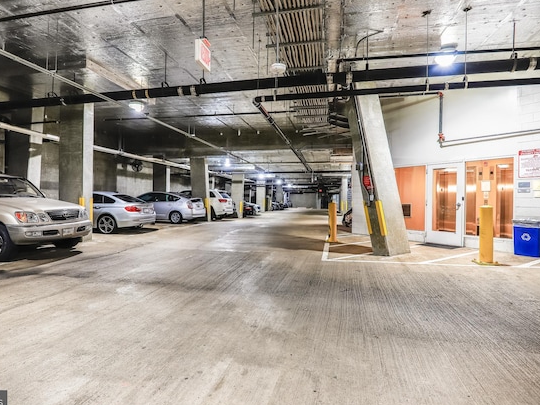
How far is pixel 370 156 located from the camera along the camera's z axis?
7441 mm

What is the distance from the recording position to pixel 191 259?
6.25m

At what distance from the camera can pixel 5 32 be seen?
5788 mm

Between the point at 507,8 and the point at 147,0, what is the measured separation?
20.6ft

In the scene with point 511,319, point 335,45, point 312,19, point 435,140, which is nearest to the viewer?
point 511,319

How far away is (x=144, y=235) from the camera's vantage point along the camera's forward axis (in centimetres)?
988

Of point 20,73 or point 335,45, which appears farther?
point 20,73

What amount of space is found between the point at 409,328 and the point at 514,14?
602 centimetres

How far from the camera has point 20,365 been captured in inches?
86.3

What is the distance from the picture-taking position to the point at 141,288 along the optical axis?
4176 millimetres

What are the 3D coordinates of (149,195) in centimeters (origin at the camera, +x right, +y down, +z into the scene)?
(-607, -35, 1451)

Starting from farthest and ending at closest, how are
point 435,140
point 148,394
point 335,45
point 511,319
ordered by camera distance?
point 435,140, point 335,45, point 511,319, point 148,394

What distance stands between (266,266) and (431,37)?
5.78 meters

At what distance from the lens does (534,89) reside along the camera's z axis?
7493 mm

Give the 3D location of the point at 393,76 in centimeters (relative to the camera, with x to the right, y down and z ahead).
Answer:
(239, -245, 579)

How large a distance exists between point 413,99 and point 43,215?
1088cm

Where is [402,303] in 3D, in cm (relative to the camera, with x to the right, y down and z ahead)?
(172, 131, 391)

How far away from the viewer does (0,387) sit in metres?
1.94

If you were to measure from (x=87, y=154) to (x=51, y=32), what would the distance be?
3.54 meters

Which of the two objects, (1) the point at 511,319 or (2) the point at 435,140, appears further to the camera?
(2) the point at 435,140

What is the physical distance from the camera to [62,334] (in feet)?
8.90

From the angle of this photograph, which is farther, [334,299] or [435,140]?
[435,140]

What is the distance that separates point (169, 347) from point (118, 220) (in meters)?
8.56
